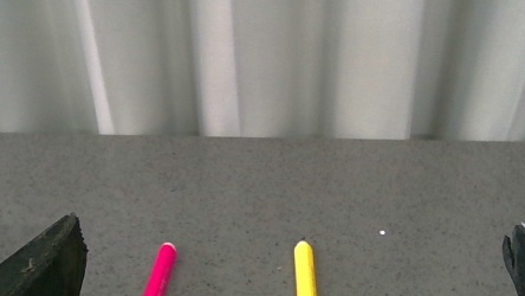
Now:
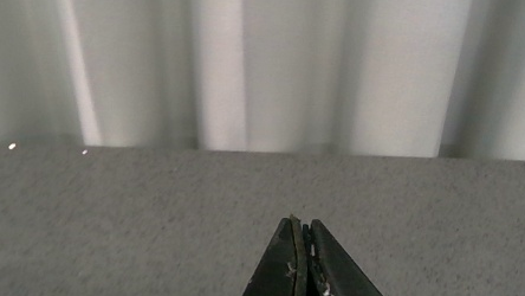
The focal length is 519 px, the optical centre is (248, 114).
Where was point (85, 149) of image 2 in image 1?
[100, 137]
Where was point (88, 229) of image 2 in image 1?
[103, 197]
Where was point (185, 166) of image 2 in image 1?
[187, 149]
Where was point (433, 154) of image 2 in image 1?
[404, 137]
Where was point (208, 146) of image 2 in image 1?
[207, 133]
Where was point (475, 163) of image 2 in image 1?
[442, 144]
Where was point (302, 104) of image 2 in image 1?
[288, 94]
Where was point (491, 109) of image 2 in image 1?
[455, 96]
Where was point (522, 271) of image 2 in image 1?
[473, 225]
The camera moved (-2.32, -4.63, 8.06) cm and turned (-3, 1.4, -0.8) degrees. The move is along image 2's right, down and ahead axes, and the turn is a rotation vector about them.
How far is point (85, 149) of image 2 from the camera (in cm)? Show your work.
Same point in image 1: (100, 137)
Lens distortion: small
Without the rotation = (100, 137) rotated by (3, -1.4, 0.8) degrees = (86, 108)
Parallax in y = 108 − 149 = -41 px
Pixels from centre = 108 − 114 = -6 px
Depth = (focal length × move down − pixels from centre × move ahead) / parallax = (519 × (-4.63) − (-6) × 8.06) / (-41) = (-2402.97 − (-48.36)) / (-41) = -2354.61 / (-41) = 57.4 cm
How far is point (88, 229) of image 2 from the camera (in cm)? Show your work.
Same point in image 1: (103, 197)
Lens distortion: small
Without the rotation = (103, 197) rotated by (3, -1.4, 0.8) degrees = (89, 168)
Parallax in y = 168 − 229 = -61 px
Pixels from centre = 168 − 114 = 54 px
Depth = (focal length × move down − pixels from centre × move ahead) / parallax = (519 × (-4.63) − 54 × 8.06) / (-61) = (-2402.97 − 435.24) / (-61) = -2838.21 / (-61) = 46.5 cm
